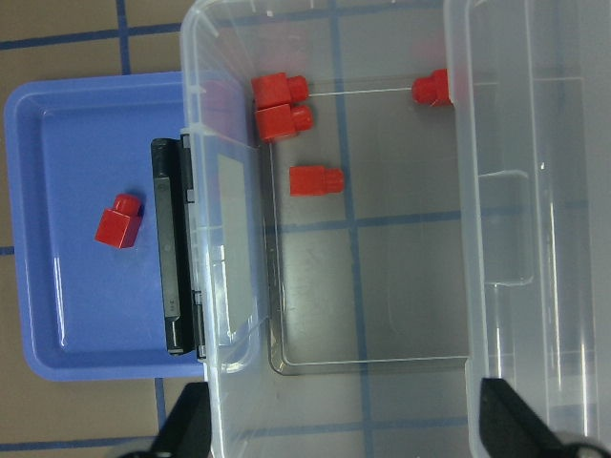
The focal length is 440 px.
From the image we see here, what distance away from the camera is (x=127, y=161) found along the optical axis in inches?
19.85

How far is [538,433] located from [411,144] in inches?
16.31

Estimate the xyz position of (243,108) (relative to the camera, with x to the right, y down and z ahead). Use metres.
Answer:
(-0.065, -0.125, 0.451)

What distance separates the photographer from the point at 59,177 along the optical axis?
50.8 cm

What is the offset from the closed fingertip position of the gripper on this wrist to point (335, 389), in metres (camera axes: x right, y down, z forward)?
(0.019, 0.125, 0.347)

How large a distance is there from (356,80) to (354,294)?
9.41 inches

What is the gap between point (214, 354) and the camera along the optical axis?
333 mm

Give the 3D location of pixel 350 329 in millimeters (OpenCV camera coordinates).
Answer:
(49, 113, 504)

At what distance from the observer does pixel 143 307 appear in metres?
0.51

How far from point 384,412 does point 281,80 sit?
0.39 m

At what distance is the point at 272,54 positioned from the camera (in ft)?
1.50

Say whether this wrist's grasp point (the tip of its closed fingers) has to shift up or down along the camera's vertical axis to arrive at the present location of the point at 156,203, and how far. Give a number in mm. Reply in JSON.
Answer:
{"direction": "up", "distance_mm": 79}

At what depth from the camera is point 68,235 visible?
0.51 meters

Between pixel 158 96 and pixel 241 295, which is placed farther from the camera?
pixel 158 96

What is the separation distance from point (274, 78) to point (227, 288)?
0.23 metres

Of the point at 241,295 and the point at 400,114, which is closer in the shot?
the point at 241,295

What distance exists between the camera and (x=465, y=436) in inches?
19.95

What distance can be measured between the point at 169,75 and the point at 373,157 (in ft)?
0.78

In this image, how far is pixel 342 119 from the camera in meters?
0.49

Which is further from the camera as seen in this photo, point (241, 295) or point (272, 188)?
point (272, 188)

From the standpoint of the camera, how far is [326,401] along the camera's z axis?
0.51 m

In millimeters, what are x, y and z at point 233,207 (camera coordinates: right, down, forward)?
(-66, -21, 393)

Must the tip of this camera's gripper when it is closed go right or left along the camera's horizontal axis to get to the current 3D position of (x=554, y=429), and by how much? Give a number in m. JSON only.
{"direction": "right", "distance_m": 0.206}

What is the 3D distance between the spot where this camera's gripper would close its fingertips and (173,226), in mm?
236

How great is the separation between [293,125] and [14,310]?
1.276 feet
